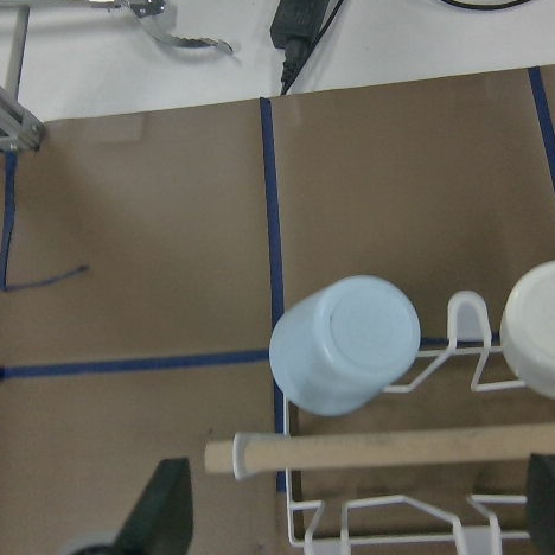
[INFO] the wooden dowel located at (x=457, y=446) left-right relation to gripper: right
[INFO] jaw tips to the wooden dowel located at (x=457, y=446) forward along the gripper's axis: 3.0 inches
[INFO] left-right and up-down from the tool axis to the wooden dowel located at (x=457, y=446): right by 1.9 inches and down by 1.1 inches
